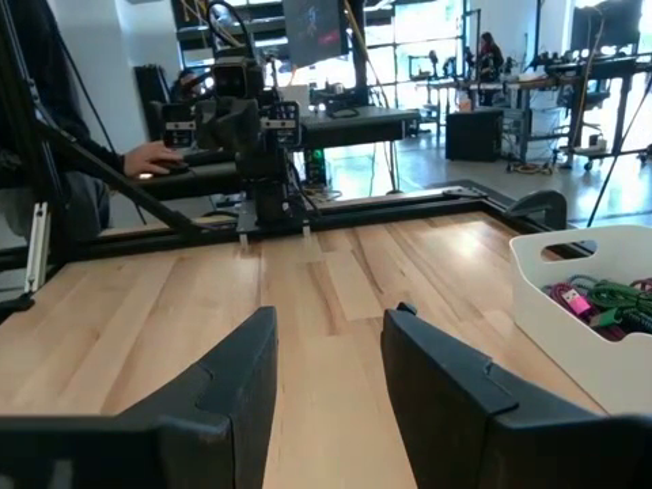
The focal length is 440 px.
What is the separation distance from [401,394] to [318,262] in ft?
1.763

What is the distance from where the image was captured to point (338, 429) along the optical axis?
329 mm

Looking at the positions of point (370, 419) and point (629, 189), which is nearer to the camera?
point (370, 419)

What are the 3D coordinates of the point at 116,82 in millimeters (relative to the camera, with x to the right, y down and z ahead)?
(-2398, -1855, 4871)

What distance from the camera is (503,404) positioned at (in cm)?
6.3

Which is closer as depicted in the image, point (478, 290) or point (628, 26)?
point (478, 290)

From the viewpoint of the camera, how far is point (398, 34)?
4.577m

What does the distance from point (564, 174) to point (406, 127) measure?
3.496 m

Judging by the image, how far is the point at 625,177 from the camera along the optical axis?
12.413 feet

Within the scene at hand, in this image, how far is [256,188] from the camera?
73.0 centimetres

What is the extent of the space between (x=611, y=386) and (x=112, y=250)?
2.270ft

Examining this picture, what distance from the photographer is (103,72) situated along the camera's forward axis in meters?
4.802

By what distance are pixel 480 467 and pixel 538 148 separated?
196.48 inches

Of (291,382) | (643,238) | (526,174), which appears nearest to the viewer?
(291,382)

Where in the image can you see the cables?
(636,306)

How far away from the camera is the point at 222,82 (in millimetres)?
565

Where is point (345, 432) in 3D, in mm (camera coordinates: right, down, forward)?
(14, 139, 326)

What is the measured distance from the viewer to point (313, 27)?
1109mm
